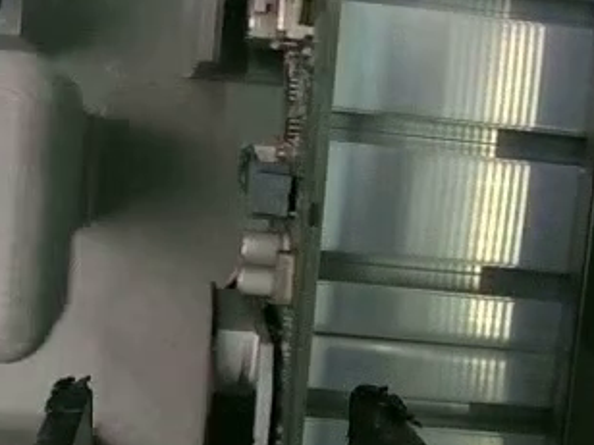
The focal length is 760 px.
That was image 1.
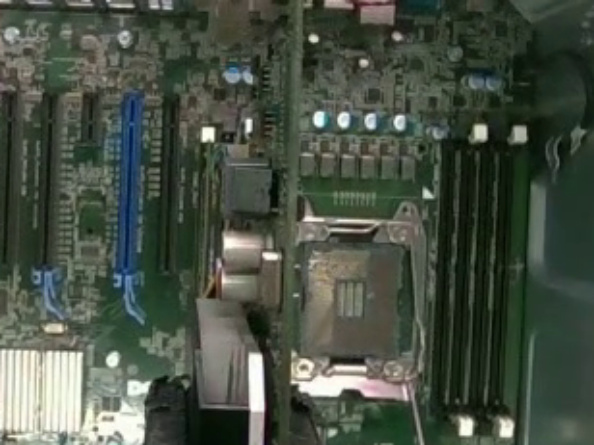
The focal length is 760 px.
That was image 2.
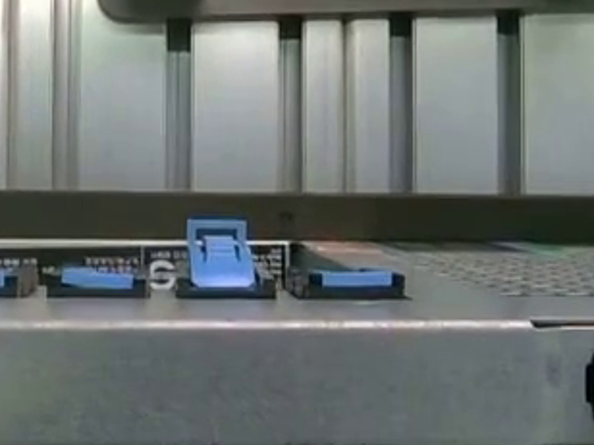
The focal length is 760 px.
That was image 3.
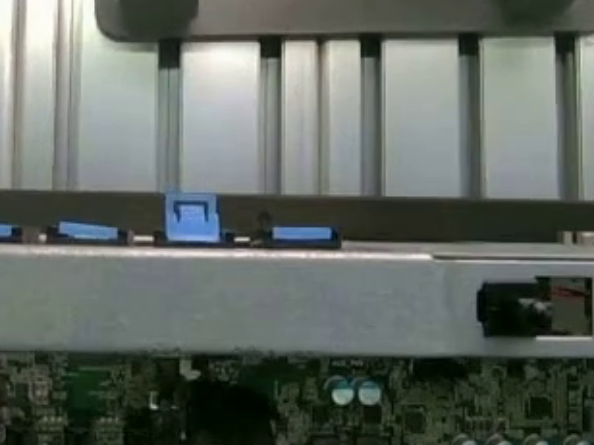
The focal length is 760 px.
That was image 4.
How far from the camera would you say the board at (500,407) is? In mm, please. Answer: 290
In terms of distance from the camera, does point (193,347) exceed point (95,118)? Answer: No.
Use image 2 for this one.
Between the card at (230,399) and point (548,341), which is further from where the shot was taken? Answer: point (548,341)
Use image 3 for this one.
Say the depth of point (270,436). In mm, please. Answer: 100
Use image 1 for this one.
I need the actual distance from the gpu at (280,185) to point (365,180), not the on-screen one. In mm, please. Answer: 88
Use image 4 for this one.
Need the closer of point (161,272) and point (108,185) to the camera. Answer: point (161,272)
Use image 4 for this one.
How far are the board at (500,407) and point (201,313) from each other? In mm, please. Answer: 196
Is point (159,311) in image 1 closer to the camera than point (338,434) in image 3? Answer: No.
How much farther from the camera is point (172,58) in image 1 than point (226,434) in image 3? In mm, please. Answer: 105
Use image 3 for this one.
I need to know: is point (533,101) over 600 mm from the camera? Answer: No.
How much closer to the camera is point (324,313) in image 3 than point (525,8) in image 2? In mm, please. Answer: 241
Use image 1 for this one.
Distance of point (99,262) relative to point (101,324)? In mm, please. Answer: 17
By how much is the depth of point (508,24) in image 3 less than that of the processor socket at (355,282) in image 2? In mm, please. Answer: 113
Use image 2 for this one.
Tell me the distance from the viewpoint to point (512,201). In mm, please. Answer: 409
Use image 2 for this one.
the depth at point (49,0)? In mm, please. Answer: 355
